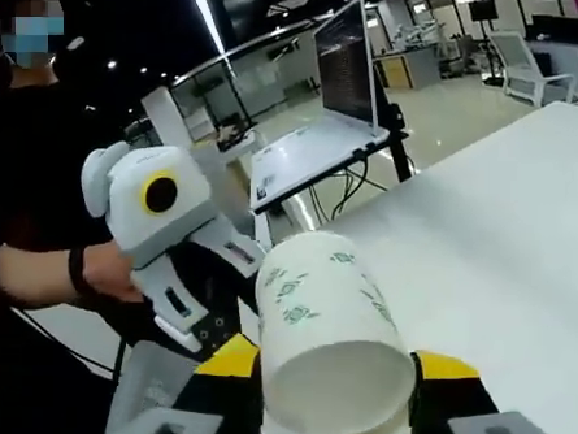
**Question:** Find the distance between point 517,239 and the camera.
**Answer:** 12.1 in

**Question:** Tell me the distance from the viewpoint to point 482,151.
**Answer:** 20.9 in

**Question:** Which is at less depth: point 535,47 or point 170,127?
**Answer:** point 535,47

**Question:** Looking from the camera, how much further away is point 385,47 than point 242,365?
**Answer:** 186.4 in

